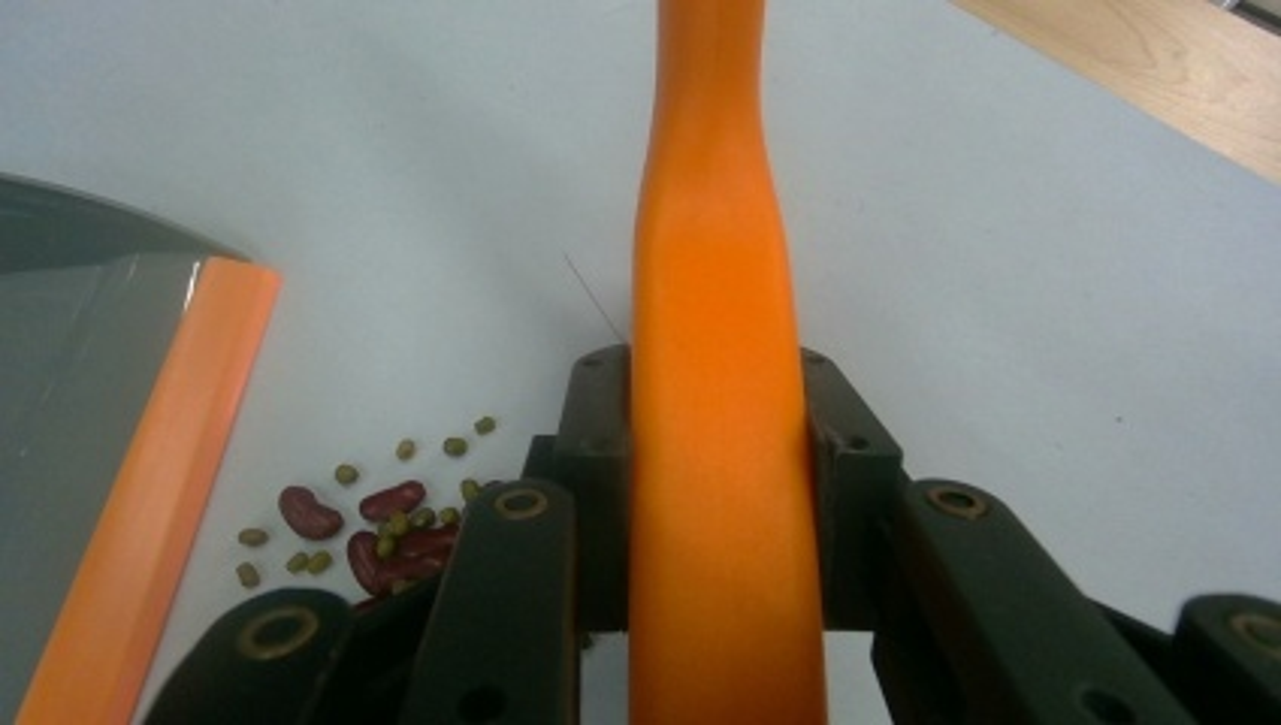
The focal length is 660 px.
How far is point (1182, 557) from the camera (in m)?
0.148
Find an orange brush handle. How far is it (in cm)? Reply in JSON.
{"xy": [726, 611], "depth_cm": 7.3}
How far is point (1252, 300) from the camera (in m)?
0.176
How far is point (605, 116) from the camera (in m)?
0.193
